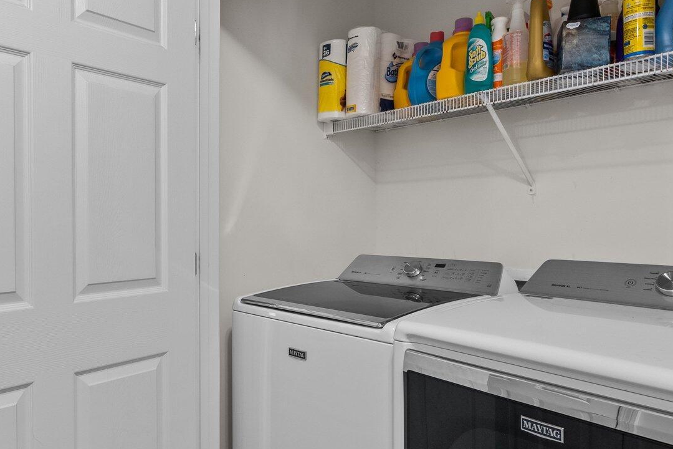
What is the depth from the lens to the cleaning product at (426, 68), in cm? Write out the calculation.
Edge pixels: (431, 32), (420, 104)
Real span across the line of sight ~ 26.1 cm
Span in the image = sqrt((431 - 420)**2 + (104 - 32)**2) = 73 px
Focal length ~ 520 px
Distance = focal length * real span / span in the image = 520 * 26.1 / 73 = 185.9 cm
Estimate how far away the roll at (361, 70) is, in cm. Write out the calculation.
Edge pixels: (363, 26), (361, 114)
Real span across the line of sight ~ 34.3 cm
Span in the image = sqrt((363 - 361)**2 + (114 - 26)**2) = 88 px
Distance = focal length * real span / span in the image = 520 * 34.3 / 88 = 202.7 cm
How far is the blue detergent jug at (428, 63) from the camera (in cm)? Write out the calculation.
Edge pixels: (432, 31), (421, 104)
Real span across the line of sight ~ 26.2 cm
Span in the image = sqrt((432 - 421)**2 + (104 - 31)**2) = 74 px
Distance = focal length * real span / span in the image = 520 * 26.2 / 74 = 184.1 cm
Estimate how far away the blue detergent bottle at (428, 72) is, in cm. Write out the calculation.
Edge pixels: (431, 32), (420, 104)
Real span across the line of sight ~ 26.2 cm
Span in the image = sqrt((431 - 420)**2 + (104 - 32)**2) = 73 px
Distance = focal length * real span / span in the image = 520 * 26.2 / 73 = 186.6 cm
